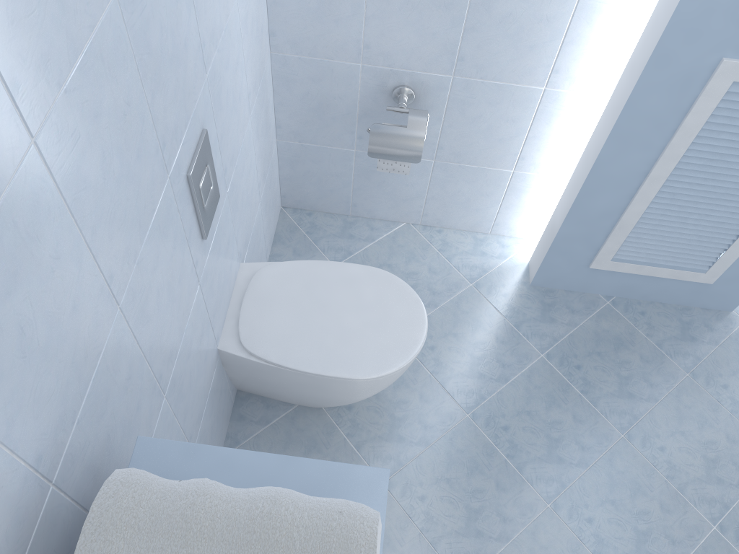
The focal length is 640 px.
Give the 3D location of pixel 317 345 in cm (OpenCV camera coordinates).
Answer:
(-13, 17, 159)

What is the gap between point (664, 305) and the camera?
7.19 ft

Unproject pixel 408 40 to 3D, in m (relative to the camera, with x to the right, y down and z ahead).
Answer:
(0.10, -0.62, 1.67)

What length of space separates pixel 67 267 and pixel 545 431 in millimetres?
1538

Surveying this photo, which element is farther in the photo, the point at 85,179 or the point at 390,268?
the point at 390,268

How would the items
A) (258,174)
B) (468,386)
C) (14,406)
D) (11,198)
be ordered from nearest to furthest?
(11,198)
(14,406)
(258,174)
(468,386)

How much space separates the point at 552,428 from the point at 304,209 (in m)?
1.12

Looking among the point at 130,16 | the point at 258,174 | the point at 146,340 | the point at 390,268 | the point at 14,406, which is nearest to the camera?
the point at 14,406

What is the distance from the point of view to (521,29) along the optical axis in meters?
1.61

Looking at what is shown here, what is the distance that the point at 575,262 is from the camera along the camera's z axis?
2.07m

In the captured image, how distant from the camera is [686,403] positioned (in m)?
2.00

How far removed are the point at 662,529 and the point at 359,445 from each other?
88cm

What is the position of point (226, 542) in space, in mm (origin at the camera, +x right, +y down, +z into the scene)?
(-156, 289, 698)

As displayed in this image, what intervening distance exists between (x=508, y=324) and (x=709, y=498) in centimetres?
76

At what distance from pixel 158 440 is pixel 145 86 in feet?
1.65

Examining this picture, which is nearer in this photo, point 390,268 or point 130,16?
point 130,16

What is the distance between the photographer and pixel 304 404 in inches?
72.9

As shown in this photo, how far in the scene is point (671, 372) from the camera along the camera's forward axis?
206cm

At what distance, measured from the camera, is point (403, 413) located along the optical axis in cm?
192

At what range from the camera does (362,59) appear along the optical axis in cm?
174

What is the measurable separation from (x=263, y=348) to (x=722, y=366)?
1497 mm

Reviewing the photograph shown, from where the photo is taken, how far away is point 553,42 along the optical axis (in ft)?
5.34
